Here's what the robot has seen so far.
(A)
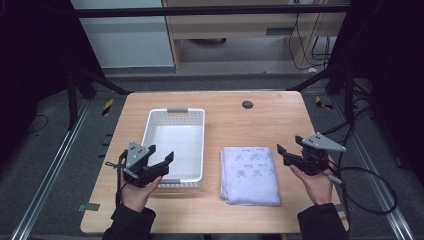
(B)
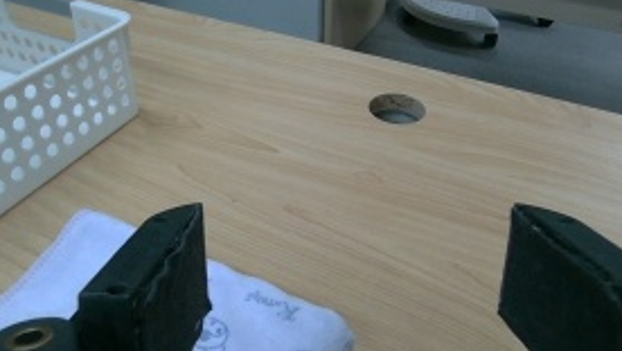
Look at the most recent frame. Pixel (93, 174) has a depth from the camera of 356 mm.
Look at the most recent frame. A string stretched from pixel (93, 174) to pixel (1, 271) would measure 94 mm.
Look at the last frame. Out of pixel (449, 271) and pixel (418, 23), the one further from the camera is pixel (418, 23).
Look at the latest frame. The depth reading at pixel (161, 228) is 89 mm.
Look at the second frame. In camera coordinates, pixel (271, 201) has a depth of 337 mm.
